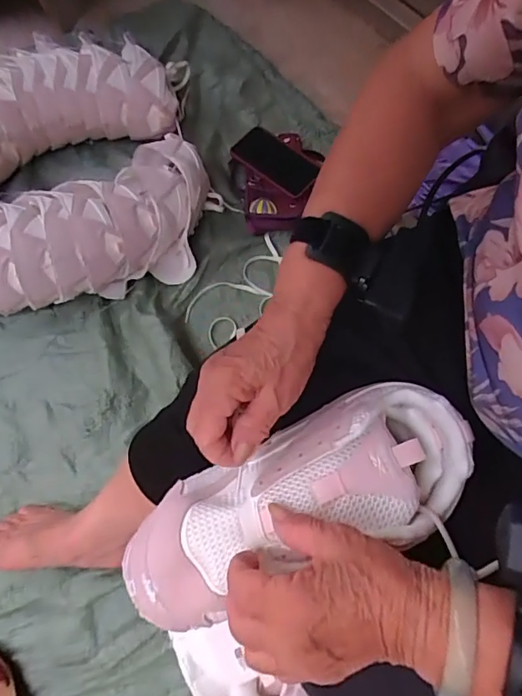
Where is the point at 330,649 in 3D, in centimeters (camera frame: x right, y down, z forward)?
(3.8, 15.6, 27.5)

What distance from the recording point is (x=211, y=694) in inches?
23.13

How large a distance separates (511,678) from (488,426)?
0.18m

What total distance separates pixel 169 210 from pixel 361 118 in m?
0.48

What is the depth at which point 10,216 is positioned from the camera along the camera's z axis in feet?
2.27

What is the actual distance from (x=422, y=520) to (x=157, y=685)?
0.50m

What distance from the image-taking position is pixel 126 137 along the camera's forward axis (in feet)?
2.81

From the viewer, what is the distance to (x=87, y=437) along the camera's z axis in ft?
2.43

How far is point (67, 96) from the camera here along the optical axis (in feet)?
2.55

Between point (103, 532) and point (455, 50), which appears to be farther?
point (103, 532)

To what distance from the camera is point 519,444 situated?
36.1 cm

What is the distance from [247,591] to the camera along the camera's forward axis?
29.6 centimetres

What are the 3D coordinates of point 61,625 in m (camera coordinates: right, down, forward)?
(-0.254, 0.350, 0.691)

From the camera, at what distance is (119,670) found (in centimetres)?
66.1

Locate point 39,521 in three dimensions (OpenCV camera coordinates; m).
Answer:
(-0.294, 0.226, 0.699)

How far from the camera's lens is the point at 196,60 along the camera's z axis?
882 mm

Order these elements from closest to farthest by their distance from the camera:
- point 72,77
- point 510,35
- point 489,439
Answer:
point 510,35 → point 489,439 → point 72,77

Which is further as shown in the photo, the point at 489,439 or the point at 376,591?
the point at 489,439

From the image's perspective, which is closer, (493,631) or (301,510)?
(493,631)

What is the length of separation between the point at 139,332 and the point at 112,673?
0.43 m

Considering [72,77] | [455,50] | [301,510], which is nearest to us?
[455,50]

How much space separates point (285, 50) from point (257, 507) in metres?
1.17

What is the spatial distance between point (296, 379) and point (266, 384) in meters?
0.02
